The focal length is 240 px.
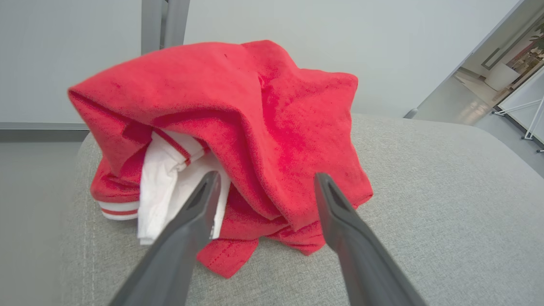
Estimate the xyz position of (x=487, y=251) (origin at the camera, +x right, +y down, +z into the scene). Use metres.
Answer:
(0.267, 0.122, 0.294)

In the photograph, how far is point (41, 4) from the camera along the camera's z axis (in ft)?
1.14

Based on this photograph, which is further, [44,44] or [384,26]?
[384,26]

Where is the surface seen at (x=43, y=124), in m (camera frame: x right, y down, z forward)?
(-0.524, -0.067, 0.501)

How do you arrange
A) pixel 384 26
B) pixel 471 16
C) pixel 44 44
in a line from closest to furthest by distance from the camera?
1. pixel 44 44
2. pixel 384 26
3. pixel 471 16

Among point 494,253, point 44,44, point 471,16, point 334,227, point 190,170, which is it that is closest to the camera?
point 334,227

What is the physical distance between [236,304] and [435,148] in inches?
18.13

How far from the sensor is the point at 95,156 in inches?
8.90

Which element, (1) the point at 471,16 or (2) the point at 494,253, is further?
(1) the point at 471,16

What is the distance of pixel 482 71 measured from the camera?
3523 millimetres

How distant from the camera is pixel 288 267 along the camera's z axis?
18.9 centimetres

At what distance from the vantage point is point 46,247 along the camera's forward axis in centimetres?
39.6

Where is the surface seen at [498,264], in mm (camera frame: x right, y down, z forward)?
(277, 136, 288)

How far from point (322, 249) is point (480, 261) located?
21.3 centimetres

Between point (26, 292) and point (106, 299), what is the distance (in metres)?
0.38

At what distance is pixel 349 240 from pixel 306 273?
0.448ft

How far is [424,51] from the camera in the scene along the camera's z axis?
773mm

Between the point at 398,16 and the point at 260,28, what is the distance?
37.6 cm

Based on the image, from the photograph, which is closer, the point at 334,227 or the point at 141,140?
the point at 334,227

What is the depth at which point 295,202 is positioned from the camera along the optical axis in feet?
0.50

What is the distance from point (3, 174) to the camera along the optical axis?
43.8 cm

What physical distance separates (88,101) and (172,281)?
3.62 inches

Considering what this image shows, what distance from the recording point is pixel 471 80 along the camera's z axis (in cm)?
340.5
